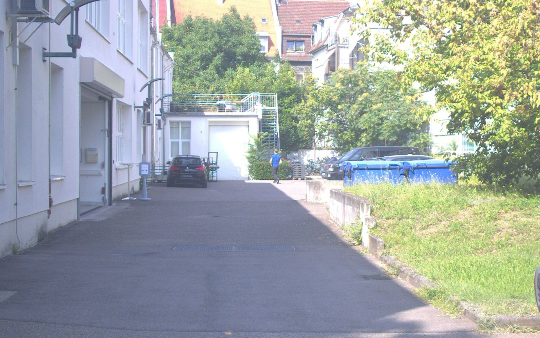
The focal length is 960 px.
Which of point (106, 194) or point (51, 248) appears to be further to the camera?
point (106, 194)

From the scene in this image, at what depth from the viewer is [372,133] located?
6469cm

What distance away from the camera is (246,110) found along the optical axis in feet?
225

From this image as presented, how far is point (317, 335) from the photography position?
27.7 feet

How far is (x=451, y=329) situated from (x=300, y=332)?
1403 millimetres

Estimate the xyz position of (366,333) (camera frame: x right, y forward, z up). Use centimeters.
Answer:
(87, 859, -149)

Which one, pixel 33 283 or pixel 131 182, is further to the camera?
pixel 131 182

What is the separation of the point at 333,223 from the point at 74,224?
5624mm

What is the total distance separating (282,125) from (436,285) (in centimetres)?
5596

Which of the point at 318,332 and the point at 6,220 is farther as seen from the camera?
the point at 6,220

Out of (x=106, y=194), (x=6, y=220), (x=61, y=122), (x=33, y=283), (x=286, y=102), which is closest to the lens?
(x=33, y=283)

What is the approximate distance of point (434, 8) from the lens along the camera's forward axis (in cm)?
1798

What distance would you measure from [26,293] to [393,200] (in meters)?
8.25

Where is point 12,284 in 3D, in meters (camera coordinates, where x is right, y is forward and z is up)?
(-2.98, 11.24, -1.37)

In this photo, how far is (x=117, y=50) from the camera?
27.8m

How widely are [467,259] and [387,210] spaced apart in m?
3.89

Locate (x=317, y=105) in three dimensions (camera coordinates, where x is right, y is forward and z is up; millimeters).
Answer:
(3307, 65005, 3999)

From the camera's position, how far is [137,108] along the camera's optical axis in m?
34.5

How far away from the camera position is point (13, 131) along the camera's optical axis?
1436 centimetres

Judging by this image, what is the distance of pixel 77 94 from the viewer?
21011 millimetres

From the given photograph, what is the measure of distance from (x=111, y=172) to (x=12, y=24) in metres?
14.5

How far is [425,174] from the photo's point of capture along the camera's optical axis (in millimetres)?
22429

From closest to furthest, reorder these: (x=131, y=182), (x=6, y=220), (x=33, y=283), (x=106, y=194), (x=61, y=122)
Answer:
(x=33, y=283) → (x=6, y=220) → (x=61, y=122) → (x=106, y=194) → (x=131, y=182)
